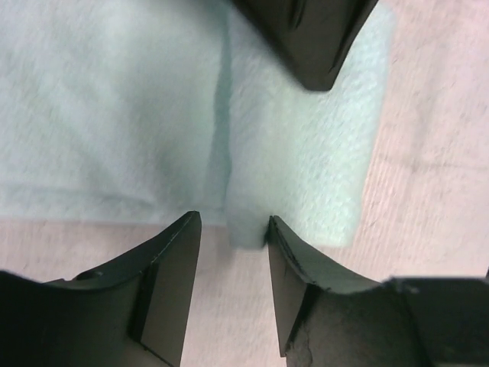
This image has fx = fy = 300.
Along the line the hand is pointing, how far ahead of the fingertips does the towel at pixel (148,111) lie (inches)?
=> 1.4
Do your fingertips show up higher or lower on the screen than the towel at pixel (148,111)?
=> lower
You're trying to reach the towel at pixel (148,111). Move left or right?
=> left
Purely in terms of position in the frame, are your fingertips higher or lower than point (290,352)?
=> higher
